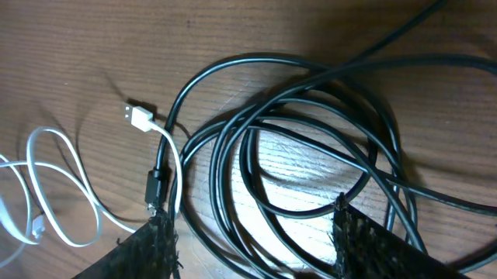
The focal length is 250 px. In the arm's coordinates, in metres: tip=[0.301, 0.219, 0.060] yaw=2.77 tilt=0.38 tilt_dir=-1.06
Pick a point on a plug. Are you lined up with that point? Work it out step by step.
Plug: pixel (138, 115)
Going straight down, the gripper lands at: (279, 173)
Error right in the picture ~ -0.099 m
Error up in the picture ~ 0.034 m
Picture right, in the arm's axes = (cos(yaw), sin(yaw)) = (cos(2.77), sin(2.77)) = (-0.932, 0.363)
Picture up, in the arm's axes = (-sin(yaw), cos(yaw)) = (-0.363, -0.932)
Move = error right * picture right + error up * picture up = -0.099 * (-0.932, 0.363) + 0.034 * (-0.363, -0.932) = (0.080, -0.068) m
Goal = tip + move = (0.301, 0.219) + (0.080, -0.068) = (0.381, 0.151) m
Length of the move = sqrt(0.080**2 + (-0.068)**2) = 0.105 m
Lined up (within 0.02 m)? 0.105 >= 0.02, so no
